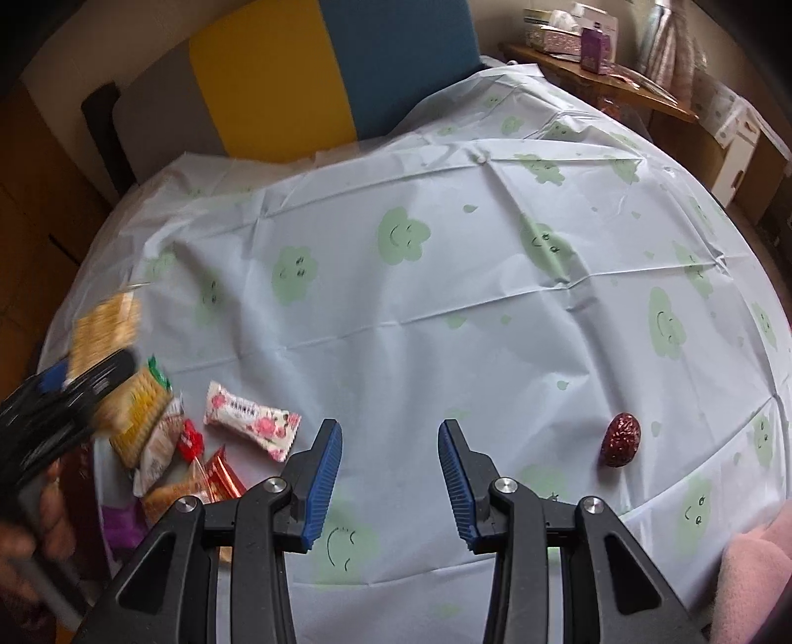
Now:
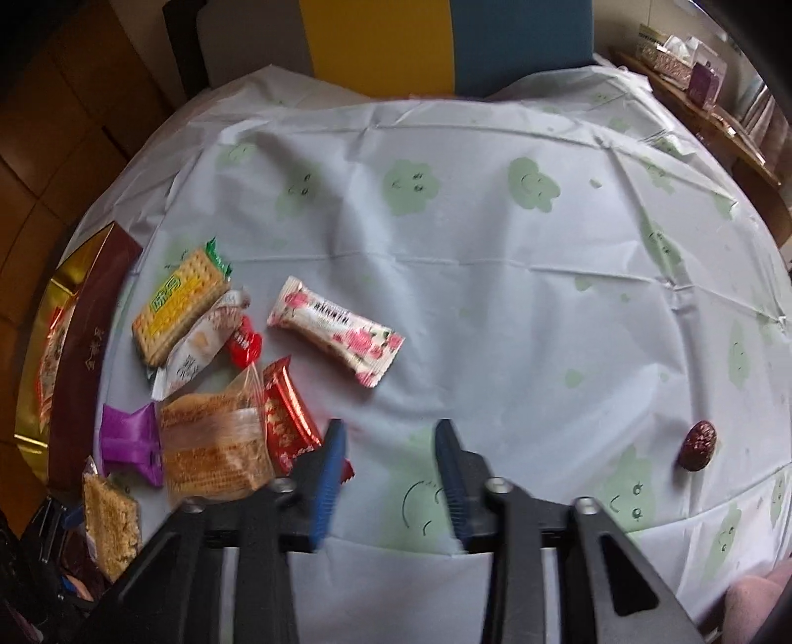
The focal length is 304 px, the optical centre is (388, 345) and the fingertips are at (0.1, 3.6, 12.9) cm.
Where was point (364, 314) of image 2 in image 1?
[267, 403]
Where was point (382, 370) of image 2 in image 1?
[287, 446]
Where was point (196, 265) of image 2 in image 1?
[144, 382]
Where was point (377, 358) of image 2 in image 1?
[282, 438]
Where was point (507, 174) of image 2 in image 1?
[378, 233]
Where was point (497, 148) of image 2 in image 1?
[369, 207]
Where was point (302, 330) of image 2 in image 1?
[226, 425]
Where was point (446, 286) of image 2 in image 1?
[329, 362]
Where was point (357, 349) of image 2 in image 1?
[265, 434]
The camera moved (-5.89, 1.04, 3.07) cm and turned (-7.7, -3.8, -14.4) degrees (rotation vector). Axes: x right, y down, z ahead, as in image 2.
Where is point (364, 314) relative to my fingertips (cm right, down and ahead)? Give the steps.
Same point in image 1: (267, 403)
Lens distortion: too large to triangulate
Estimated depth: about 17.2 cm
Right of the camera = (x - centre x) * depth / focal length = (364 - 388) * 17.2 / 304 = -1.4 cm
Down from the camera = (y - centre y) * depth / focal length = (314 - 345) * 17.2 / 304 = -1.8 cm
From the fingertips = (right, down, depth) - fingertips = (-1.4, -1.8, 17.2) - (0.1, 3.6, 12.9) = (-1.5, -5.4, 4.3) cm
Would the fingertips close on that exact spot? no
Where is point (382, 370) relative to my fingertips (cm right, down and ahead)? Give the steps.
Same point in image 1: (287, 446)
Lens distortion: too large to triangulate
Estimated depth: about 15.6 cm
Right of the camera = (x - centre x) * depth / focal length = (382 - 388) * 15.6 / 304 = -0.3 cm
Down from the camera = (y - centre y) * depth / focal length = (370 - 345) * 15.6 / 304 = 1.3 cm
From the fingertips = (right, down, depth) - fingertips = (-0.3, 1.3, 15.6) - (0.1, 3.6, 12.9) = (-0.4, -2.3, 2.7) cm
Would the fingertips close on that exact spot? no
